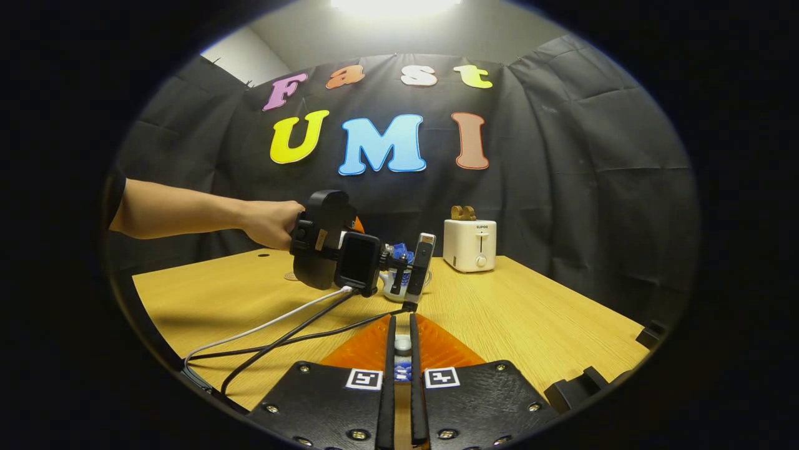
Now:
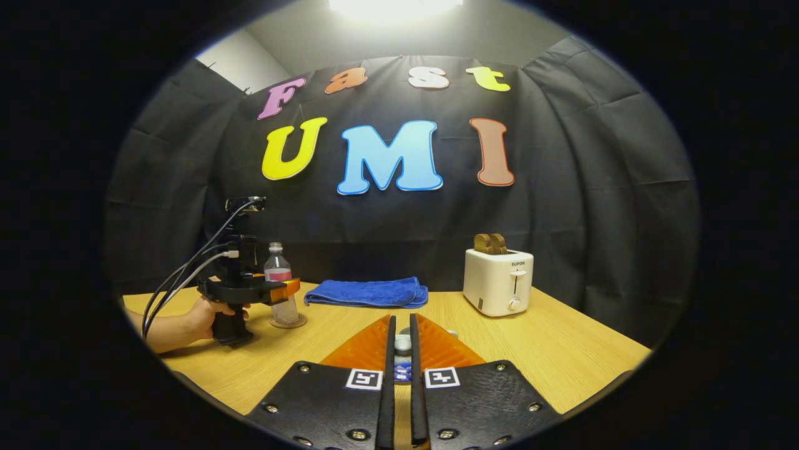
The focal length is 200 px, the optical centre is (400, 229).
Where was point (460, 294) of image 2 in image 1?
[441, 258]
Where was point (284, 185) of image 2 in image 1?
[290, 168]
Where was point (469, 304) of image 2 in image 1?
[446, 263]
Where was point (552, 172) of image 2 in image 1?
[524, 158]
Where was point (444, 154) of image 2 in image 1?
[428, 142]
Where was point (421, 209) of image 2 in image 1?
[407, 187]
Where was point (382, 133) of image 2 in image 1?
[376, 124]
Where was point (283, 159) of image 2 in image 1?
[290, 145]
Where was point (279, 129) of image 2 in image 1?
[284, 119]
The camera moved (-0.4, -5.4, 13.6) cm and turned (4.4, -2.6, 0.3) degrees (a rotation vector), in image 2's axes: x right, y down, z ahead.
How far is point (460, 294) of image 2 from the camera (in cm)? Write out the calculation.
In image 1: (441, 258)
Lens distortion: too large to triangulate
Depth ≈ 60.1 cm
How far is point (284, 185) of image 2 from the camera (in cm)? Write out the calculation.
In image 1: (290, 168)
Lens distortion: too large to triangulate
Depth ≈ 65.9 cm
